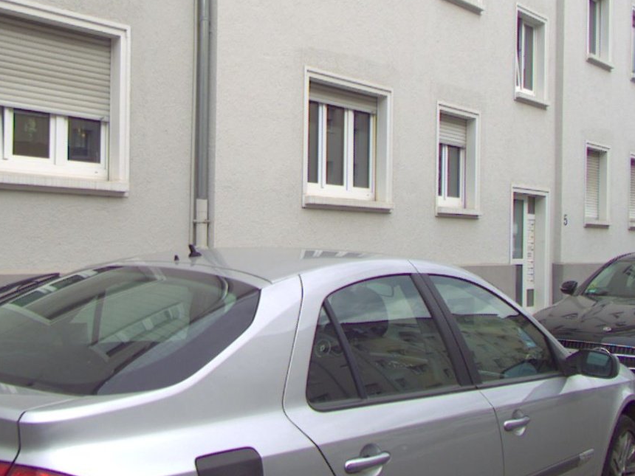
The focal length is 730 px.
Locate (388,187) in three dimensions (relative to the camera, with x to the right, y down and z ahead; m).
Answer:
(0.89, -0.66, 10.15)

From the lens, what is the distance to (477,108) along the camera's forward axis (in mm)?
11964

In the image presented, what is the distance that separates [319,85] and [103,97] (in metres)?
3.15

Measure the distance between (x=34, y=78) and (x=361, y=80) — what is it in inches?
178

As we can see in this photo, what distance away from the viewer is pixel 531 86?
14.3m

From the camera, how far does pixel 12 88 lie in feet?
20.0

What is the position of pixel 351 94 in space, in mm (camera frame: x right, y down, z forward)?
(396, -1782, 9703)

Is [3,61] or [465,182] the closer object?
[3,61]

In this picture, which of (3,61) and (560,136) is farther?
(560,136)

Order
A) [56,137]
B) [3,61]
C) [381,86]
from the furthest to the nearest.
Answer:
[381,86], [56,137], [3,61]

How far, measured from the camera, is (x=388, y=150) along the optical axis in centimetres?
1016

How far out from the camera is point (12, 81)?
6139mm

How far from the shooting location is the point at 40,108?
6.36 meters

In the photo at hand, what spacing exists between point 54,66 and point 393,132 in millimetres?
5004

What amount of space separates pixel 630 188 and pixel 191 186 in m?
12.3

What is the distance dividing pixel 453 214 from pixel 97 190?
6220 mm

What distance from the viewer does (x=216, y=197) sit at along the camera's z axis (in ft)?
25.1

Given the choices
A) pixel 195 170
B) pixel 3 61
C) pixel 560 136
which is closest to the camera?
pixel 3 61

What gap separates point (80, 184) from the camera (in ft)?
21.2

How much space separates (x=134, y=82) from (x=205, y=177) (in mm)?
1210

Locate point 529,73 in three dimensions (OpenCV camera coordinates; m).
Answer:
(3.75, -2.90, 14.42)

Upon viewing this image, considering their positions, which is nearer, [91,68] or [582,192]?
[91,68]

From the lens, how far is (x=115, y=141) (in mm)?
6951
